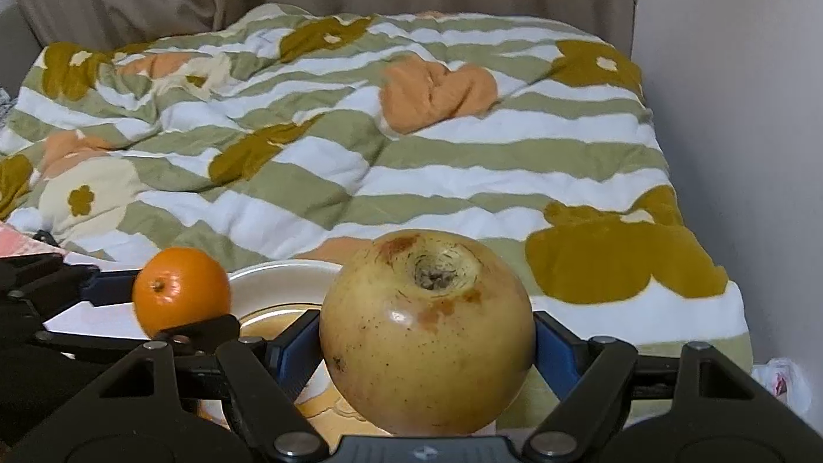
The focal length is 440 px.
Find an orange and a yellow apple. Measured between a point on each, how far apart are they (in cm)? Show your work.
Orange: at (182, 288), depth ≈ 19.1 cm
Yellow apple: at (425, 319), depth ≈ 10.4 cm
Gap in the image plane ≈ 12.0 cm
Depth gap = 19.1 − 10.4 = 8.7 cm
Straight-line distance = √(gap in the image plane² + depth gap²) = √(12.0² + 8.7²) = 14.8 cm
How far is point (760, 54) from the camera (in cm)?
50.9
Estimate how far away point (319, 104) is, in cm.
79.9
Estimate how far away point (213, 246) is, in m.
0.55
